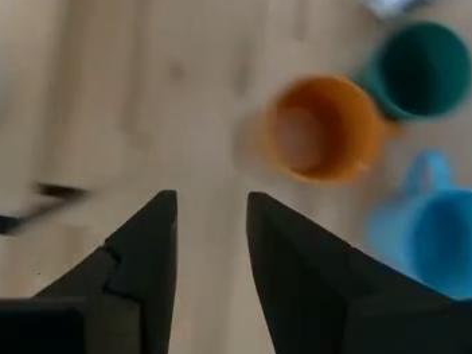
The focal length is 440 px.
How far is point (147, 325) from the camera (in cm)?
6.4
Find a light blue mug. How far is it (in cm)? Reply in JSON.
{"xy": [445, 236], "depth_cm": 40.0}
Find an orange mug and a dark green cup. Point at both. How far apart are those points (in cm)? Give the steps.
Orange mug: pixel (326, 133), depth ≈ 42.2 cm
Dark green cup: pixel (416, 77), depth ≈ 39.9 cm
Difference across the image ≈ 9.2 cm
Depth difference = 42.2 − 39.9 = 2.3 cm
Straight-line distance = √(difference across the image² + depth difference²) = √(9.2² + 2.3²) = 9.5 cm
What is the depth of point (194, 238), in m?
0.424
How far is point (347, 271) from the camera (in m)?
0.066
